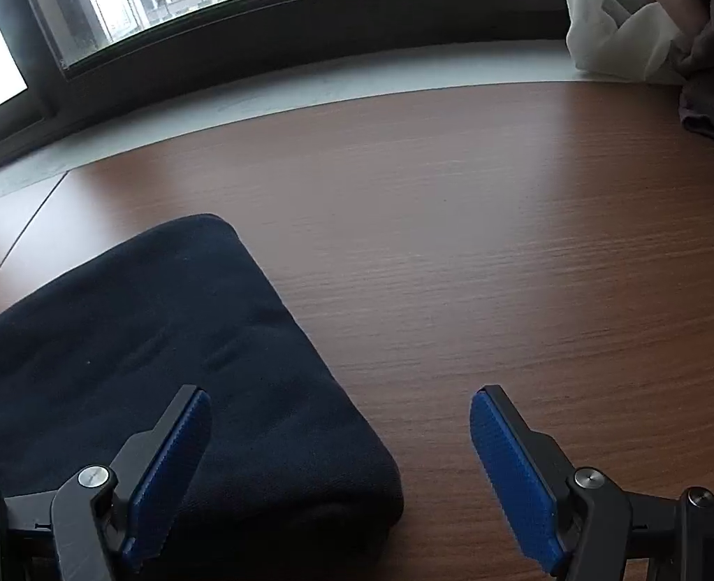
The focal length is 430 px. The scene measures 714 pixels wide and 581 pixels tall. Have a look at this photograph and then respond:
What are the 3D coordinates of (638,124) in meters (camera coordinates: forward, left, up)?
(0.271, -0.226, 0.129)

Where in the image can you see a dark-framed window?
(306,7)

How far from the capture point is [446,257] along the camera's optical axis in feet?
0.71

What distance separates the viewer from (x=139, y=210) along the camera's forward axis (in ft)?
1.02

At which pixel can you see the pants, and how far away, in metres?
(111, 385), 0.145 metres

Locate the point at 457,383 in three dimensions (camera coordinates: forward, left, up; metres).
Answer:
(0.171, -0.042, -0.038)

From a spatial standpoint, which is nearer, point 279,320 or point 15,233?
point 279,320

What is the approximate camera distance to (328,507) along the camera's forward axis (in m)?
0.11

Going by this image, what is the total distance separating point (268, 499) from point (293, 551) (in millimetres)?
23

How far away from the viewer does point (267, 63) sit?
44.5cm

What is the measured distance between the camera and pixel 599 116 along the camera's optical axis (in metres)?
0.28

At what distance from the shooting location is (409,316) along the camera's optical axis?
0.650ft

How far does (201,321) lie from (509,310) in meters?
0.13

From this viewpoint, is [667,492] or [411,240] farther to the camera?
[411,240]

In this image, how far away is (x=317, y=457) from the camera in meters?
0.12

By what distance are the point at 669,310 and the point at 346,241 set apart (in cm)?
17.6

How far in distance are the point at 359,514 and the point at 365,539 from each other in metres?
0.02

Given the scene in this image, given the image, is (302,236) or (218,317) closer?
(218,317)

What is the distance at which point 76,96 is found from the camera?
0.46 meters
